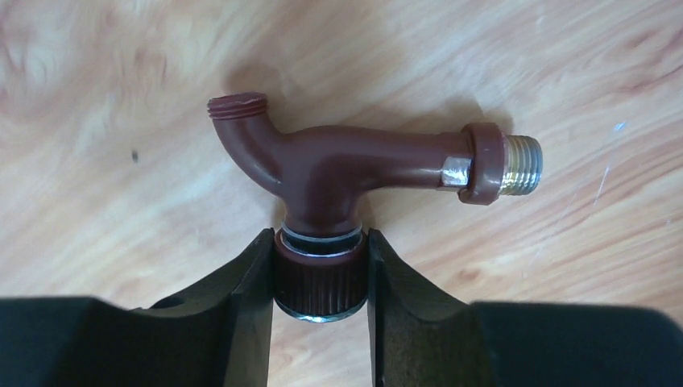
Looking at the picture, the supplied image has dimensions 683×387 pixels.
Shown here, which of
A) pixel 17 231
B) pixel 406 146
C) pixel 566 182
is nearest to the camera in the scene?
pixel 406 146

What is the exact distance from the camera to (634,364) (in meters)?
0.030

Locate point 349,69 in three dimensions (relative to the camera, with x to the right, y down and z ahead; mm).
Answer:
(4, -42, 119)

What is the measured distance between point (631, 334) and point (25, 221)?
0.223m

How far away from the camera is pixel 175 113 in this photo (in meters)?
0.132

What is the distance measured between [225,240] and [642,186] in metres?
0.175

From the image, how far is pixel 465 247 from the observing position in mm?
154

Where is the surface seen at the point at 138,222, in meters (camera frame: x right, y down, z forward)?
(-0.093, 0.014, 0.160)

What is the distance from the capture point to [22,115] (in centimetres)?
13.7

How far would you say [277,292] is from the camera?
12.9 cm

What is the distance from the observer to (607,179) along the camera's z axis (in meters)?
0.132

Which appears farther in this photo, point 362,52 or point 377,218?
point 377,218

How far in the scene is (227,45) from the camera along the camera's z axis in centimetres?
11.8

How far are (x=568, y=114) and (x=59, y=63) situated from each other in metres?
0.184

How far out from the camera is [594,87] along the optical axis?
115mm

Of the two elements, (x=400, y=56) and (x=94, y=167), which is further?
(x=94, y=167)

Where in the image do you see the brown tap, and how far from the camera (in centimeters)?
[346,157], 11.1 centimeters

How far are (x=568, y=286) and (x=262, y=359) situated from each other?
14.2 cm
